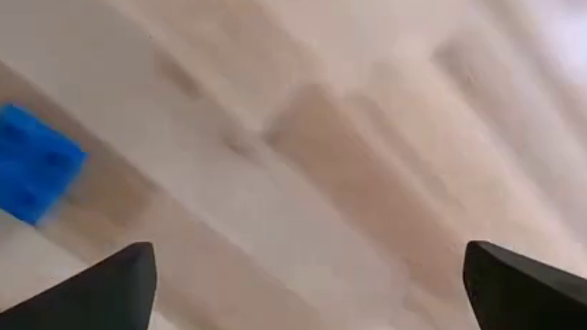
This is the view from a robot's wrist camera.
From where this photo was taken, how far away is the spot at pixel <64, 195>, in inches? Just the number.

6.9

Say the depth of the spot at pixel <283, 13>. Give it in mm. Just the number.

206

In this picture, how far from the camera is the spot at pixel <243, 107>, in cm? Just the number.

20.3

